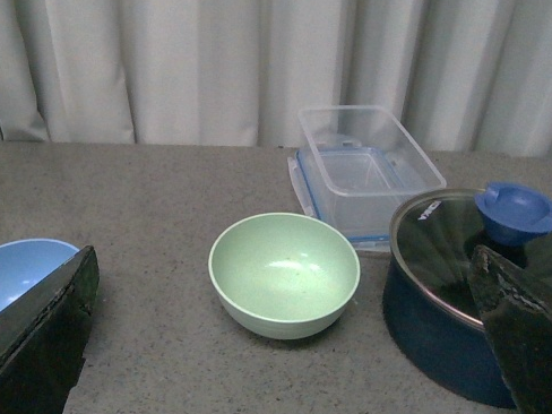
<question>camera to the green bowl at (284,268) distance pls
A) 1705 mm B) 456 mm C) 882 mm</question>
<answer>B</answer>
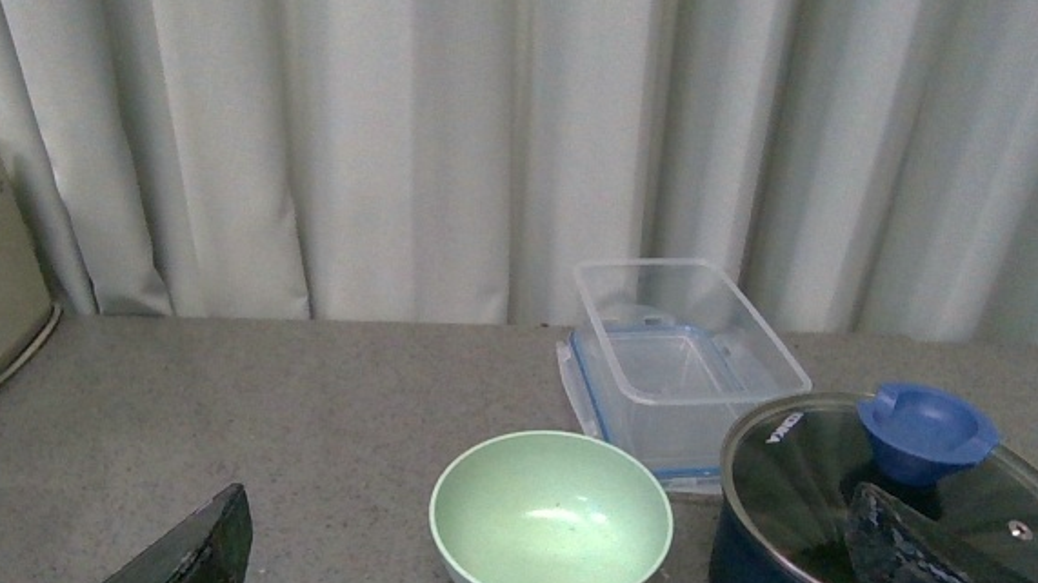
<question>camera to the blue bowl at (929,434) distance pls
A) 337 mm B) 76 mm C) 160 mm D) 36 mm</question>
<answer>A</answer>
